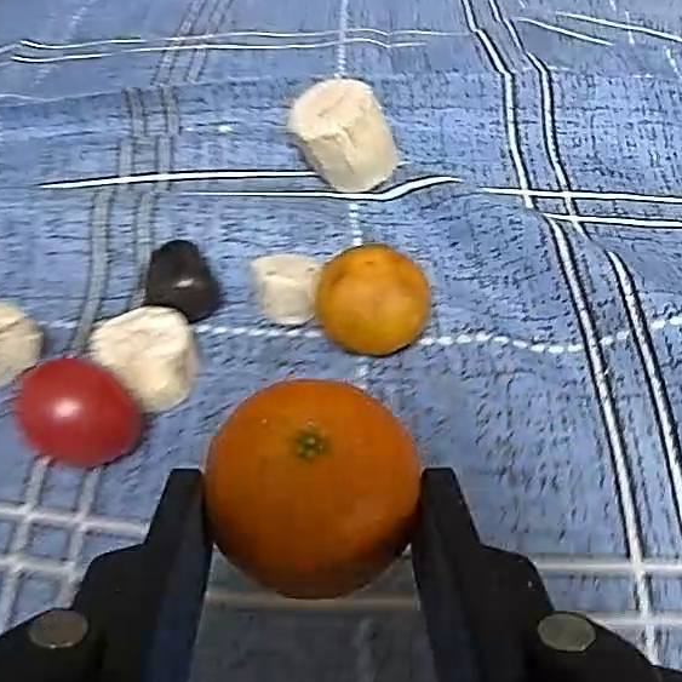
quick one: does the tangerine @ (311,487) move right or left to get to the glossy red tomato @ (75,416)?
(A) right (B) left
(B)
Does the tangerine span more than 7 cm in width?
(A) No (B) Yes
(A)
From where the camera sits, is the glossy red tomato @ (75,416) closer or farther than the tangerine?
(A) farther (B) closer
(A)
